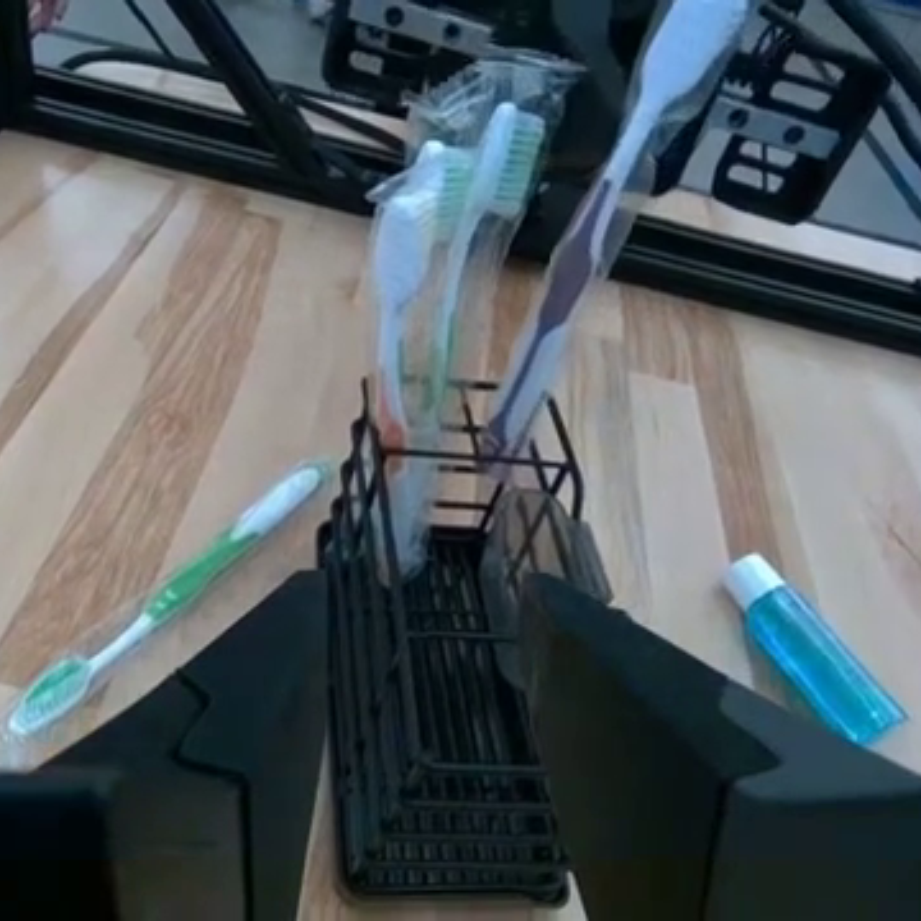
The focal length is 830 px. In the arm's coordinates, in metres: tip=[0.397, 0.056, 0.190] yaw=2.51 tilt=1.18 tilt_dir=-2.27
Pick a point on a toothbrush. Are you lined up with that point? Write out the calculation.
Toothbrush: at (65, 681)
Spot straight below the gripper: below the image
Gap right in the image ≈ -0.083 m
Gap up in the image ≈ 0.102 m
Image right, in the arm's axes = (cos(yaw), sin(yaw)) = (cos(2.51), sin(2.51)) = (-0.807, 0.590)
Image up, in the arm's axes = (-sin(yaw), cos(yaw)) = (-0.590, -0.807)
Move = gap right × image right + gap up × image up = -0.083 × (-0.807, 0.590) + 0.102 × (-0.590, -0.807) = (0.007, -0.131) m
New position = tip + move = (0.397, 0.056) + (0.007, -0.131) = (0.404, -0.075) m
Length of the move = √(0.007² + (-0.131)²) = 0.131 m
Lined up (within 0.02 m)? 0.131 ≥ 0.02, so no
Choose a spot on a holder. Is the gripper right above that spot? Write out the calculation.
Holder: at (443, 822)
Spot straight below the gripper: below the image
Gap right in the image ≈ 0.055 m
Gap up in the image ≈ 0.058 m
Image right, in the arm's axes = (cos(yaw), sin(yaw)) = (cos(2.51), sin(2.51)) = (-0.807, 0.590)
Image up, in the arm's axes = (-sin(yaw), cos(yaw)) = (-0.590, -0.807)
Move = gap right × image right + gap up × image up = 0.055 × (-0.807, 0.590) + 0.058 × (-0.590, -0.807) = (-0.079, -0.014) m
New position = tip + move = (0.397, 0.056) + (-0.079, -0.014) = (0.318, 0.042) m
Length of the move = √((-0.079)² + (-0.014)²) = 0.080 m
Lined up (within 0.02 m)? 0.080 ≥ 0.02, so no
